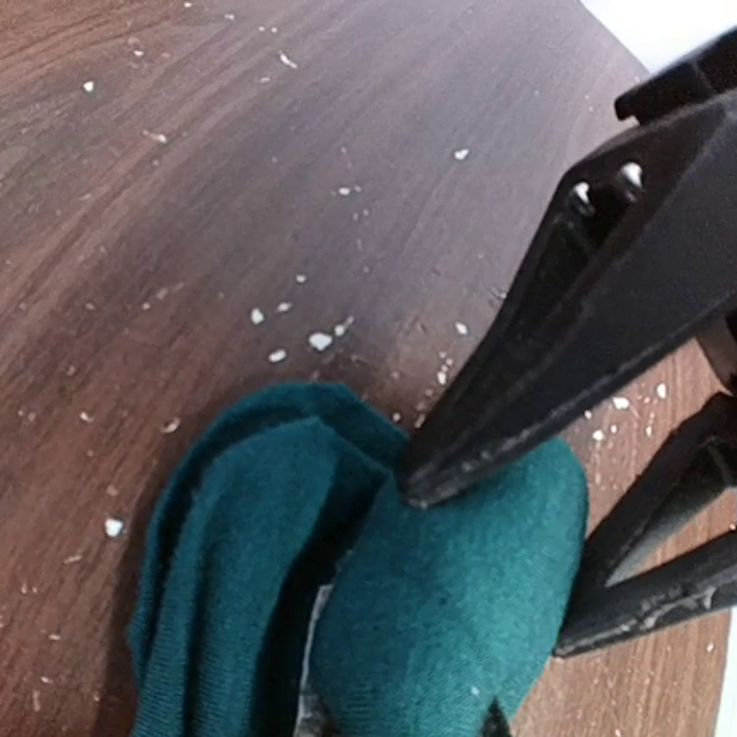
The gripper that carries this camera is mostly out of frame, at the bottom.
To aim the arm at the teal cloth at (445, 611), jog it 0.4 centimetres to the right and 3.0 centimetres up.
The teal cloth appears at a camera distance of 7.8 centimetres.
